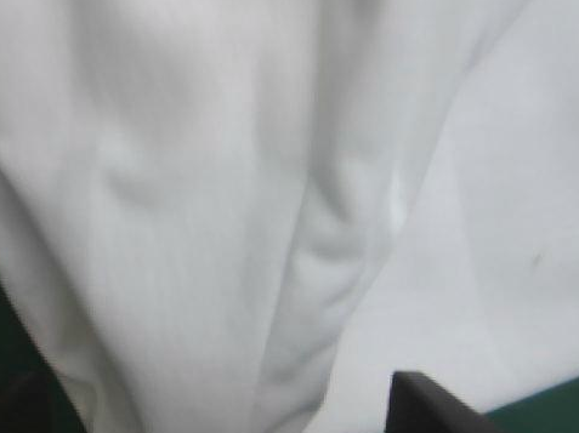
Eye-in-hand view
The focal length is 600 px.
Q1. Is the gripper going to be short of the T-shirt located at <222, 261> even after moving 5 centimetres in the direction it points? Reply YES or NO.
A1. NO

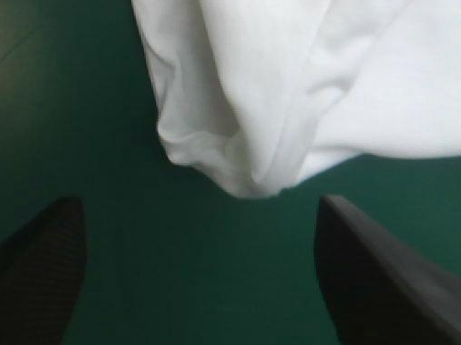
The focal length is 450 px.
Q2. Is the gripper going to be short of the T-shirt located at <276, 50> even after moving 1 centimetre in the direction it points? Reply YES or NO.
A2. YES

